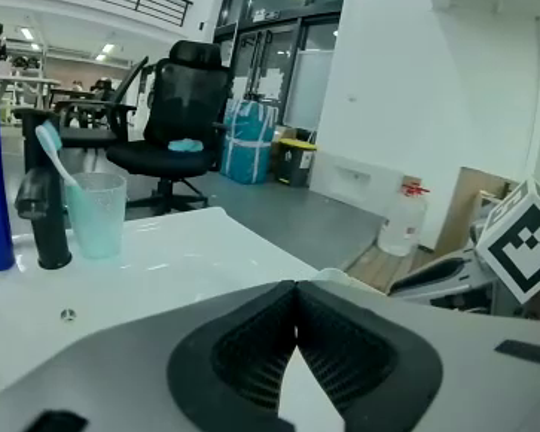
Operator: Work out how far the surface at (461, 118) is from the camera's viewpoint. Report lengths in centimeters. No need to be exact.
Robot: roughly 155cm
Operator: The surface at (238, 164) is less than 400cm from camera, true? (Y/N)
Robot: Y
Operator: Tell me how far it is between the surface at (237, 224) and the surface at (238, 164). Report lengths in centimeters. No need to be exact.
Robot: roughly 197cm
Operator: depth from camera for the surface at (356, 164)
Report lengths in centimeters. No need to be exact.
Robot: roughly 226cm
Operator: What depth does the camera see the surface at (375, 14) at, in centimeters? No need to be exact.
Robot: roughly 176cm
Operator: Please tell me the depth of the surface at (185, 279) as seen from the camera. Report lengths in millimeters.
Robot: roughly 293mm
